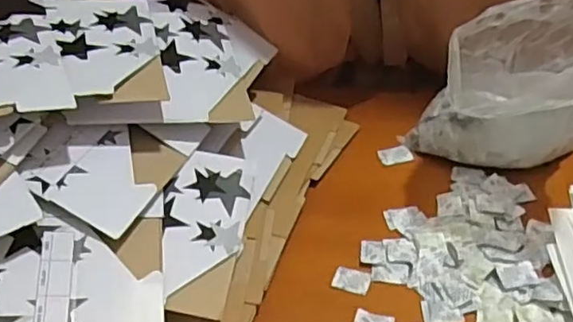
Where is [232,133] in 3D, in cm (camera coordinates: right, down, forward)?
(-6.9, -3.5, 78.5)

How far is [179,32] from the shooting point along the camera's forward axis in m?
0.783

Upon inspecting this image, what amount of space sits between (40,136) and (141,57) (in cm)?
14.4

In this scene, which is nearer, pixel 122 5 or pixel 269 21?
pixel 122 5

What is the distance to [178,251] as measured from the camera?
2.064ft

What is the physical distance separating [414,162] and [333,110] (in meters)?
0.145

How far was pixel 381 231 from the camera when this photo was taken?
0.743 meters

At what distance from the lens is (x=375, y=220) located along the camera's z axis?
756 mm

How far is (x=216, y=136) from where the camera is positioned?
0.754 m

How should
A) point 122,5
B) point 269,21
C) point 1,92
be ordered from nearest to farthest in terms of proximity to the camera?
point 1,92, point 122,5, point 269,21

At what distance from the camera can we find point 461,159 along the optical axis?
2.633ft

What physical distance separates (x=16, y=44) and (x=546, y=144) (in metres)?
0.631

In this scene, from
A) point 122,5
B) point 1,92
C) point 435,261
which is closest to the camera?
point 1,92

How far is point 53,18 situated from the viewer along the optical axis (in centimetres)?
72.4

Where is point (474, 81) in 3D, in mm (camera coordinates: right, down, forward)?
(217, -92, 739)

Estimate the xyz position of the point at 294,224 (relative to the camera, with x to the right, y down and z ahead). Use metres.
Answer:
(0.010, 0.077, 0.743)

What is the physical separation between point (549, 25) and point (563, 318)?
30.7 centimetres

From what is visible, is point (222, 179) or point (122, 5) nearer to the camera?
point (222, 179)

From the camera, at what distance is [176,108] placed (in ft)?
2.276

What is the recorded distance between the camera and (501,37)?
0.728 meters

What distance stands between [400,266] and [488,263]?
0.092m

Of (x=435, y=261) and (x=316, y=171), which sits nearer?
(x=435, y=261)

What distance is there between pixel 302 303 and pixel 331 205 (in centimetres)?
14.8
